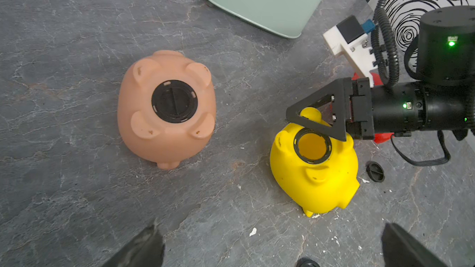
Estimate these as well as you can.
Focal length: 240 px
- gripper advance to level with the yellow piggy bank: 6.4 inches.
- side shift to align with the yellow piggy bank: 2.1 inches to the right.
